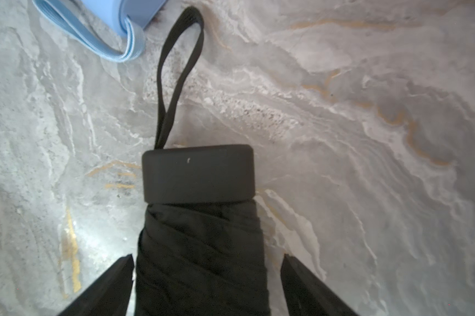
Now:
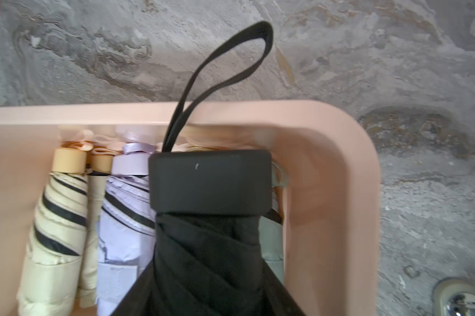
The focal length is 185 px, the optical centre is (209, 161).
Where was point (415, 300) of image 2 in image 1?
out of view
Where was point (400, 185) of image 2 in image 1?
out of view
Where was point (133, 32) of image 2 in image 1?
out of view
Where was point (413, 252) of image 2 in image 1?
out of view
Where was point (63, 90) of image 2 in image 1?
out of view
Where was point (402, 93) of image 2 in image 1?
out of view
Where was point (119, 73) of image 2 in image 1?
out of view
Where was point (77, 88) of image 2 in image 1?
out of view
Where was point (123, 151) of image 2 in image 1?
out of view
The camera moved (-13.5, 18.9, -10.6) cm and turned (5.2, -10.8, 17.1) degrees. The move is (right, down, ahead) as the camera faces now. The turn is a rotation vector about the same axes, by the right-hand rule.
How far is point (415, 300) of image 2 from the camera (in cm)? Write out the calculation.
Same point in image 1: out of view, so can't triangulate
Depth ≈ 18.8 cm
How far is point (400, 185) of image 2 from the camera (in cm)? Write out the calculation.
Same point in image 1: out of view, so can't triangulate
Depth ≈ 19.4 cm
